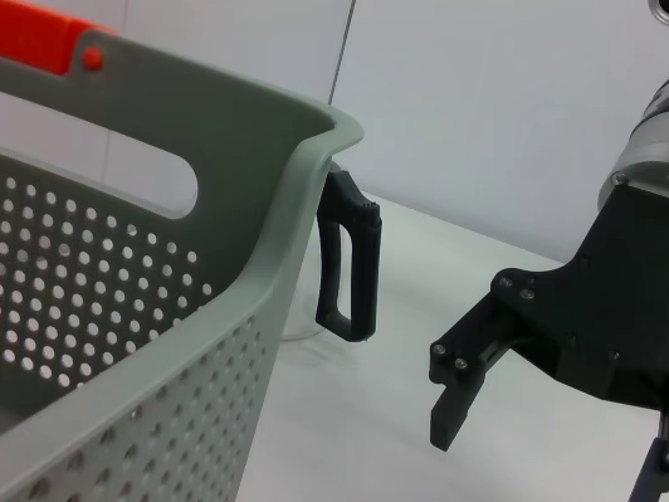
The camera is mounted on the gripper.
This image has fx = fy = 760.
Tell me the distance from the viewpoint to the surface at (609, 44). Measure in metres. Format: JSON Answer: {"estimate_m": 0.781}
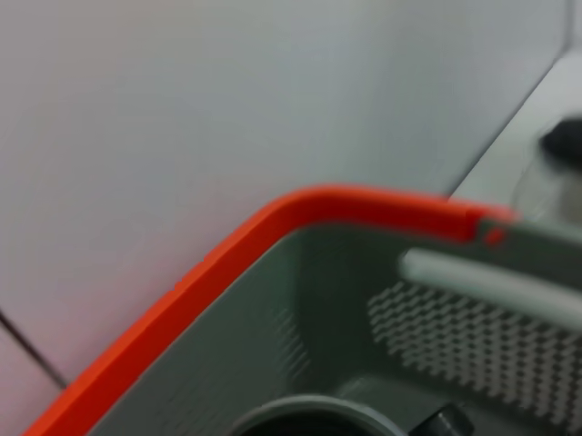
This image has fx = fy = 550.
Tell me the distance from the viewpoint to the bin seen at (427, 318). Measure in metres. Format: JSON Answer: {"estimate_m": 0.364}
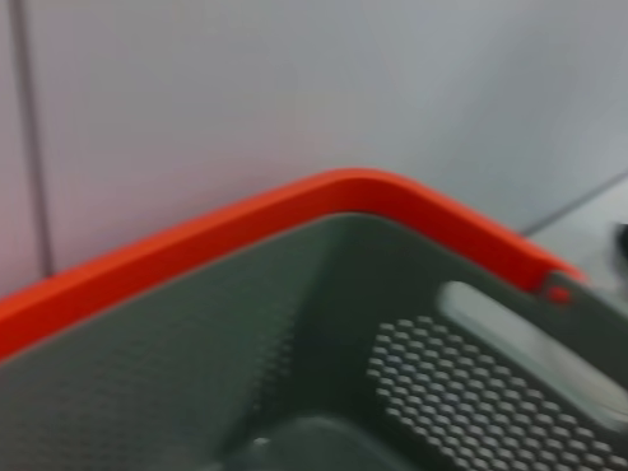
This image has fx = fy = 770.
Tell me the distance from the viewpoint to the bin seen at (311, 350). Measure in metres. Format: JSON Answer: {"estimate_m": 0.473}
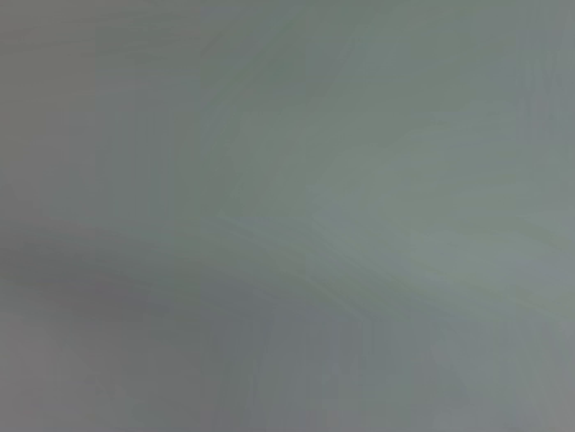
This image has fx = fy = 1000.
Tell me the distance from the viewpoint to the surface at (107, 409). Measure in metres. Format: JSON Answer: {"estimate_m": 0.200}
